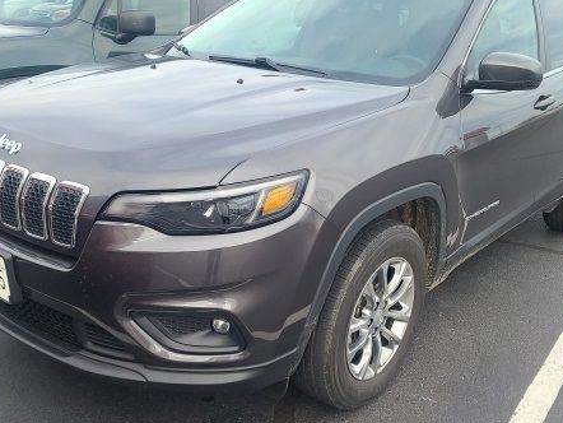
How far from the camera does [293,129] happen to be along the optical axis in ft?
7.68

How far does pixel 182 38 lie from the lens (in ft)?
12.9

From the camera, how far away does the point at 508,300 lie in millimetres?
3894

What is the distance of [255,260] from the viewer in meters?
2.09

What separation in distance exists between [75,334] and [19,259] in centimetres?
32

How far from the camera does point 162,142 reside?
2.22 m

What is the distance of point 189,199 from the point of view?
206cm

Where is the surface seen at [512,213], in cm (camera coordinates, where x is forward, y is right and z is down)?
(369, 130, 1)

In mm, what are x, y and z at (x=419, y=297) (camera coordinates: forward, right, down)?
(2960, 624, 389)

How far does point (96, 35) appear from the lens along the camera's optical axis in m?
5.27

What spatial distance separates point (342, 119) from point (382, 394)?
4.11 ft

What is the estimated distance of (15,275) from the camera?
2.31 m

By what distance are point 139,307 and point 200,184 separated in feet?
1.45

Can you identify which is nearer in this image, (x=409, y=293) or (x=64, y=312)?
(x=64, y=312)

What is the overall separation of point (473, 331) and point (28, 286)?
228 cm

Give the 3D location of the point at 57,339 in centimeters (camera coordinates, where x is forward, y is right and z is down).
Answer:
(240, -81, 46)

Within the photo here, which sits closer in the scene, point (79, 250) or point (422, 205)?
point (79, 250)

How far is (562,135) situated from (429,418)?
217 cm

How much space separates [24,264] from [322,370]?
1.13 meters

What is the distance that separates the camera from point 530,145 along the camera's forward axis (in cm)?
362
